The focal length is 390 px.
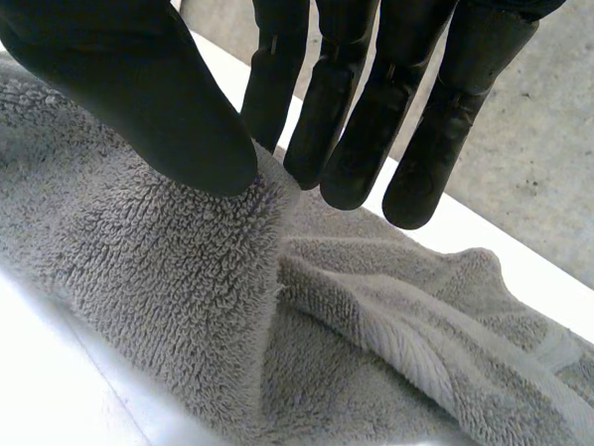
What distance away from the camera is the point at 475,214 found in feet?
1.886

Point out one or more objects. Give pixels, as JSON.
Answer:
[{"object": "towel", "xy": [173, 281]}]

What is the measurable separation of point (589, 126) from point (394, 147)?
253mm

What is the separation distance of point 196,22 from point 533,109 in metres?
0.689

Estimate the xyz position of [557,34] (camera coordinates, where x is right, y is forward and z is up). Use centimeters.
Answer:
(32.2, 48.3, 23.3)

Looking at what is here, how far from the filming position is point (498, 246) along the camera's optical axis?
516mm

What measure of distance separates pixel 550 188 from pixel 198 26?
744mm

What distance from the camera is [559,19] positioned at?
1.571 feet

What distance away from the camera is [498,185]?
1.831ft

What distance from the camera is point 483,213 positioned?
577 mm

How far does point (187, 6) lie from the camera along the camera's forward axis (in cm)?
84.9

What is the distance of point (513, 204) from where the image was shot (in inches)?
21.72

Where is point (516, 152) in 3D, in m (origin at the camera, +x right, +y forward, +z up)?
(0.300, 0.537, 0.097)

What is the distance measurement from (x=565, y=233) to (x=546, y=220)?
0.028 meters

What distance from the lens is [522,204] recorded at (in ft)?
1.786

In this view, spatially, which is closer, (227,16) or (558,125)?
(558,125)
